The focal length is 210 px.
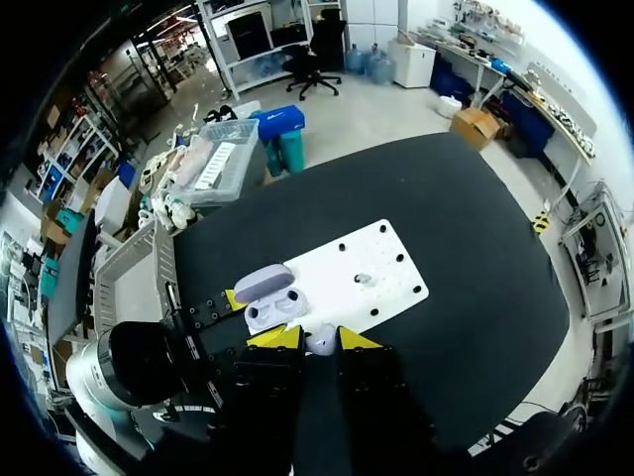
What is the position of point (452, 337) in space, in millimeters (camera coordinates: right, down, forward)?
(222, 151, 282)

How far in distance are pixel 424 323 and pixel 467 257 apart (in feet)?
0.51

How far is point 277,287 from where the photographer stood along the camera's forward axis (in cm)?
14.8

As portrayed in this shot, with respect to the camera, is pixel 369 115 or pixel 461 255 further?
pixel 369 115

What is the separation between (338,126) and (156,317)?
186.4cm

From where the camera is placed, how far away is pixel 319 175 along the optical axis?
1.429ft

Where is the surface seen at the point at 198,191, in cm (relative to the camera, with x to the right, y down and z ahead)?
(-36.8, -17.1, 53.3)

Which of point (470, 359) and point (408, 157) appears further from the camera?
point (408, 157)

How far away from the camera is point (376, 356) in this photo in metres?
0.08

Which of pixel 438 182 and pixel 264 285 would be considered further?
pixel 438 182

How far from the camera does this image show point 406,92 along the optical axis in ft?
6.03

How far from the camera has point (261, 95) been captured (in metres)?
2.11

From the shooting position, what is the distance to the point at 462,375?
0.25m

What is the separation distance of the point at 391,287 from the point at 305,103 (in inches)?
89.00

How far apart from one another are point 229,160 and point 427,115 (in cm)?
202.1

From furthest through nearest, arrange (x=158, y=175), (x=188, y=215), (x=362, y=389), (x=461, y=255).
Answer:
(x=158, y=175), (x=188, y=215), (x=461, y=255), (x=362, y=389)

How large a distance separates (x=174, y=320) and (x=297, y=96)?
8.486 ft

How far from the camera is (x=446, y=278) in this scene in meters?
0.32

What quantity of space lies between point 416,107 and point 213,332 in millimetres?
2478

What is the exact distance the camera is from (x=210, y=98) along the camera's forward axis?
242.5 cm

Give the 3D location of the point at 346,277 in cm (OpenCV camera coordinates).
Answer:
(4.0, 4.6, 33.7)

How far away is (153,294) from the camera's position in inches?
14.87

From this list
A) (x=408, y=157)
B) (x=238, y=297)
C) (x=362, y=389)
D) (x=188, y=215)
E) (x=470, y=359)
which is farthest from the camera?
(x=188, y=215)
